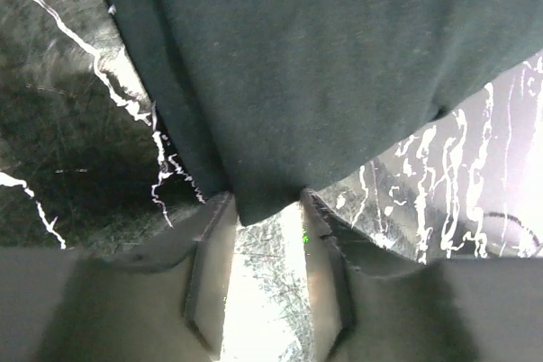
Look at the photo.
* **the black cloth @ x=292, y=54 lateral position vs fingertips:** 1.0cm right
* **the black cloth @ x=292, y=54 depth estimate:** 13.9cm
